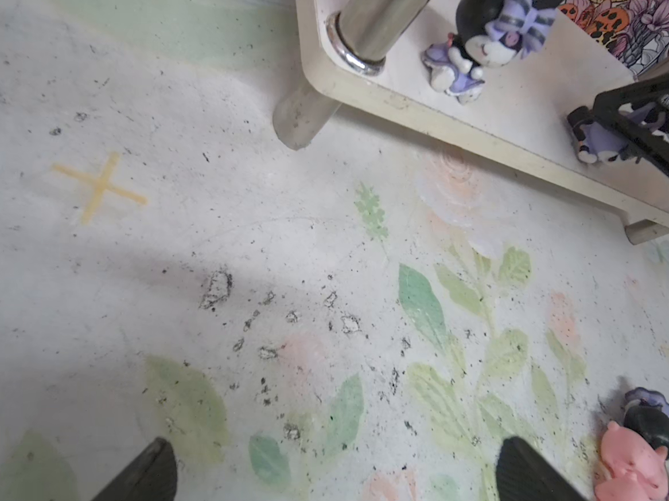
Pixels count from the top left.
What's the planar correction from the current tool axis to the black-purple figurine at column 500, row 23? Measure in centimeters. Answer in JSON. Use signs: + is left and up.
=> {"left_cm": -6.9, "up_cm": 9.2}
Looking at the image, how far left or right of the fingertips is the yellow cross at column 98, row 181? Measure in centimeters. Answer in JSON. Positive means left.
=> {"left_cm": 9.4}
In gripper-forward terms, how far away is the black-purple figurine at column 500, row 23 from the tips? Measure in centimeters. Answer in JSON.
=> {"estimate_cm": 12.0}
Along the approach direction, how far is the yellow cross at column 98, row 181 past the fingertips? Measure in centimeters. Answer in JSON.
=> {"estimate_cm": 8.9}
